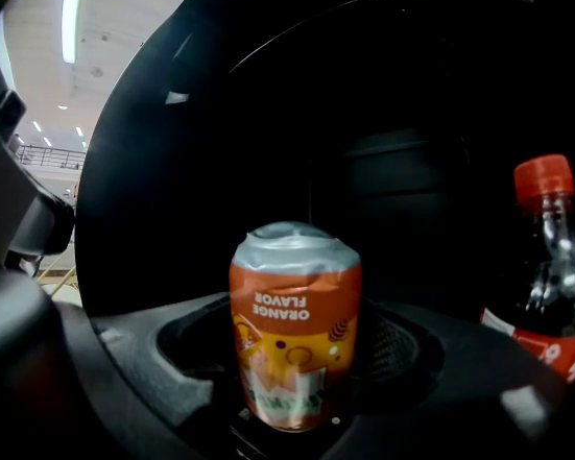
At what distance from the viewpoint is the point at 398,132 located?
0.20 m

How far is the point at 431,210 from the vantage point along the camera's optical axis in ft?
0.61

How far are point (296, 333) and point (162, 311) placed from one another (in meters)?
0.06

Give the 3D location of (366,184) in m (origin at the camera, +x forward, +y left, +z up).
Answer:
(0.243, -0.136, 0.078)

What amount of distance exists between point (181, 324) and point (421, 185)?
0.30 meters

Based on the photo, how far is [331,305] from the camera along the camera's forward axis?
0.174 feet

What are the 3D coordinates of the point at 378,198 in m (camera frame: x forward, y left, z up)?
(0.235, -0.151, 0.051)

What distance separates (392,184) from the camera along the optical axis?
0.718ft

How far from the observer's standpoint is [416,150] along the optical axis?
0.19 m

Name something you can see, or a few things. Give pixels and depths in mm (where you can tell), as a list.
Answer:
- orange can [295, 295]: 50 mm
- red-capped bottle [545, 264]

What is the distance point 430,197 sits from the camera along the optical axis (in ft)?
0.61

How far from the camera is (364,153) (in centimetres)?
23.9

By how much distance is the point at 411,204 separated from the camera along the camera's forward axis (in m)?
0.20
